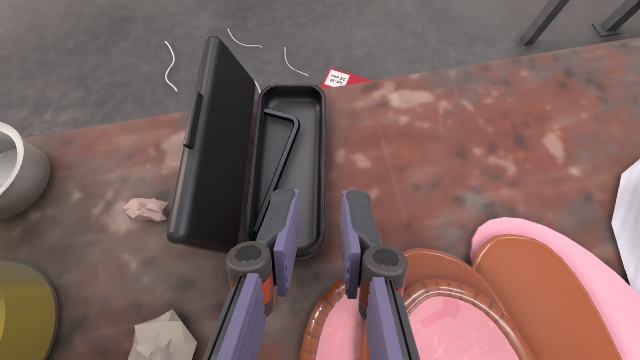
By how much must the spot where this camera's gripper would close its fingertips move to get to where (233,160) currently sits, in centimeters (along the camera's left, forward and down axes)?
(4.8, 3.0, -3.3)

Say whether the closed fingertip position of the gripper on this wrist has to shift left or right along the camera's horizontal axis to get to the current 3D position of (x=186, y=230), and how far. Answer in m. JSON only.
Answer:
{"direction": "left", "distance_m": 0.057}

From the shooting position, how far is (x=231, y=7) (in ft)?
4.168

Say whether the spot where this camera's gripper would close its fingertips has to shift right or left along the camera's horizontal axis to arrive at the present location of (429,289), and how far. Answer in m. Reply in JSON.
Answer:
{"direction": "right", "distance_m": 0.056}

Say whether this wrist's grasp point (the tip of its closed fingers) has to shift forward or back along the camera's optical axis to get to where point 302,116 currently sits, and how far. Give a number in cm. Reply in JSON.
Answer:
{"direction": "forward", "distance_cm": 7.4}

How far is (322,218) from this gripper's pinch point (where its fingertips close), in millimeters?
35

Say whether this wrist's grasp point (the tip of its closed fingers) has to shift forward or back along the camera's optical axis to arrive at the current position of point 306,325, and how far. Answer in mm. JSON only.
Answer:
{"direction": "forward", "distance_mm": 30}

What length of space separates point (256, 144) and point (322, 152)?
0.042 metres

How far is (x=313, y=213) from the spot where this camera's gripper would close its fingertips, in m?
0.049

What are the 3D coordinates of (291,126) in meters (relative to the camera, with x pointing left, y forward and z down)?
(0.020, 0.206, -0.037)

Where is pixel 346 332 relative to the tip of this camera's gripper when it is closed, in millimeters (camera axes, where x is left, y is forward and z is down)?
(-14, 23, 59)

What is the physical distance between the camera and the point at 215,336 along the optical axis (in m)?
0.082

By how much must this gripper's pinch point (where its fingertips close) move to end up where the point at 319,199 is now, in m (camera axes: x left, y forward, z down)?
(0.000, 0.049, -0.010)

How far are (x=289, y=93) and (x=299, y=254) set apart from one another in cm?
11.3

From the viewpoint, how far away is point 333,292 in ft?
0.543

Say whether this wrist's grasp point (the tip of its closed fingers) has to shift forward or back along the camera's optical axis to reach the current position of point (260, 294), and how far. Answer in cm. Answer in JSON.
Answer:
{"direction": "back", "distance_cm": 3.9}

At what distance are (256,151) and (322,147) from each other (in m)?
0.041

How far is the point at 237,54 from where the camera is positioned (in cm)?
117.9

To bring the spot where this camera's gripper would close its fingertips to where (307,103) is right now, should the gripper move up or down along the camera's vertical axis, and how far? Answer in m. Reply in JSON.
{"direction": "up", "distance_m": 0.077}

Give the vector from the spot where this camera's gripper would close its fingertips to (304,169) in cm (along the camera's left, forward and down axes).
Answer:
(1.0, 6.0, -2.9)
